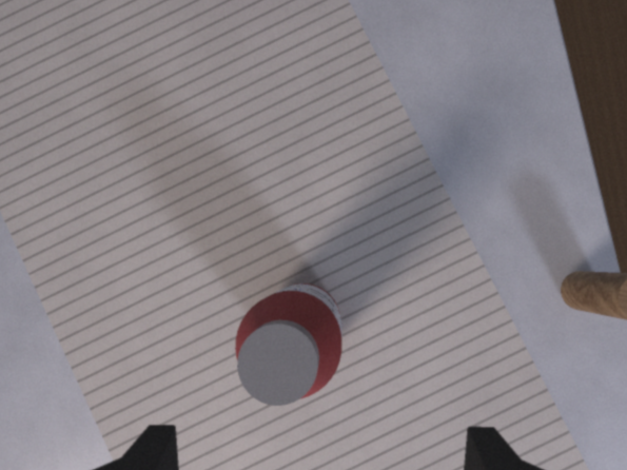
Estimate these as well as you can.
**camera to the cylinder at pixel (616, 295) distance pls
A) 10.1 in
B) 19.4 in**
A)

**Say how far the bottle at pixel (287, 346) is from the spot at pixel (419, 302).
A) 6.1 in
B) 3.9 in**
A)

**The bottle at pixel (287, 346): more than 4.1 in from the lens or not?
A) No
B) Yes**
B)

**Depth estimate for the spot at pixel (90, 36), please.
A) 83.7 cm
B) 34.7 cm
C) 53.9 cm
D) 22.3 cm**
B)

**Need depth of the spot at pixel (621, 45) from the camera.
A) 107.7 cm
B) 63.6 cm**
A)

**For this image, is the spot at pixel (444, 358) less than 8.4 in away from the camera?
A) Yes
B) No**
B)

